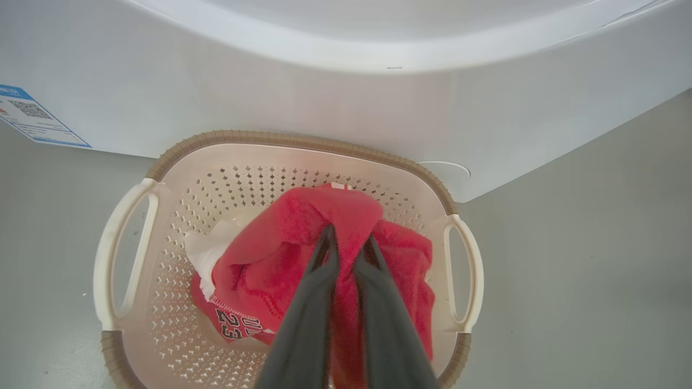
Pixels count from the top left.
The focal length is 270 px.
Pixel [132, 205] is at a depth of 20.2 centimetres.
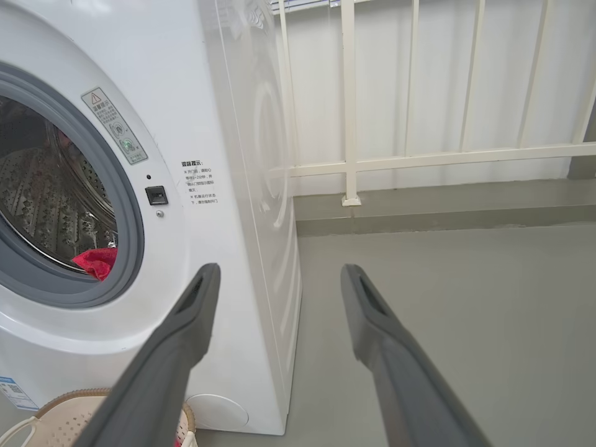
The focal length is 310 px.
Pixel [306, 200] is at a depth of 140.1 centimetres.
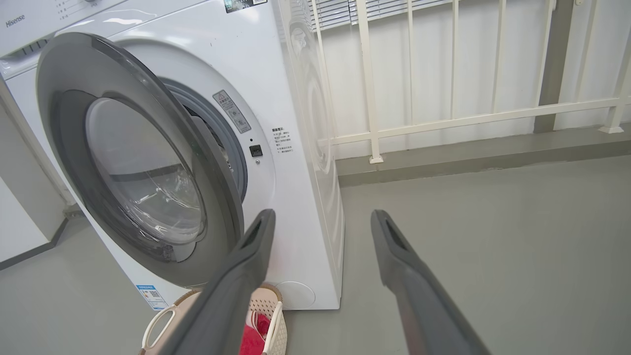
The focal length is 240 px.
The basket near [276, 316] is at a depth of 49.9 centimetres.
